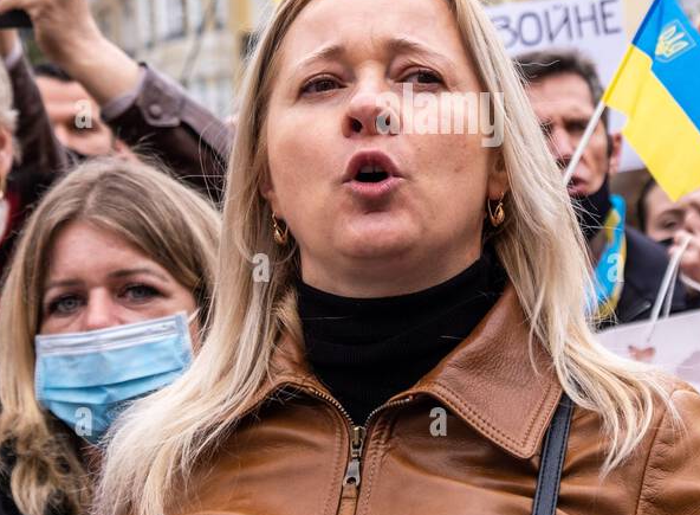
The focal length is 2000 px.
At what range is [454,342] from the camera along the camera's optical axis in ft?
9.62

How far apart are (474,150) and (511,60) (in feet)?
0.79

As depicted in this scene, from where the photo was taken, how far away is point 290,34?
310cm

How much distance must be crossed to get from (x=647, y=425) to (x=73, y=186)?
167 centimetres

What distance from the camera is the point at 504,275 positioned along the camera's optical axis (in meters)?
3.09

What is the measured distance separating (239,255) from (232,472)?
1.40ft

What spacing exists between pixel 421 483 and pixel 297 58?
0.69 meters

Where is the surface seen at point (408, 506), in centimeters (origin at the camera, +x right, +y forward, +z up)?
(8, 278, -34)

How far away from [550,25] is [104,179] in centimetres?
275

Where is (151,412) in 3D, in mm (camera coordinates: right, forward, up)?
(-304, 3102, -238)

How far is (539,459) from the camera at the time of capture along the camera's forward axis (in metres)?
2.76

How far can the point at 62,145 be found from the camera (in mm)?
5340

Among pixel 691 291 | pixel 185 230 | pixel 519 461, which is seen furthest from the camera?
pixel 691 291

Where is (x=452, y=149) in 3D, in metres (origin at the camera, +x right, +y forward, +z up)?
(0.15, 2.93, 0.16)

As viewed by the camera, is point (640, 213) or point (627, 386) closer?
point (627, 386)

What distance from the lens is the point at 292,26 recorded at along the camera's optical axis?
311 centimetres

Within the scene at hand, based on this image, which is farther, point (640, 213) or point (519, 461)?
point (640, 213)

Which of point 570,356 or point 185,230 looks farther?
point 185,230

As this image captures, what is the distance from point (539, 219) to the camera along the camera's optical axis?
10.00ft

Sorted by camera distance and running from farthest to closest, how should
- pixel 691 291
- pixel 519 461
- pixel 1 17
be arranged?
1. pixel 691 291
2. pixel 1 17
3. pixel 519 461

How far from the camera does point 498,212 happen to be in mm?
3075

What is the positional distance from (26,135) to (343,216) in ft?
7.68

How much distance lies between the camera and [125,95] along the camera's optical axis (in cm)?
466
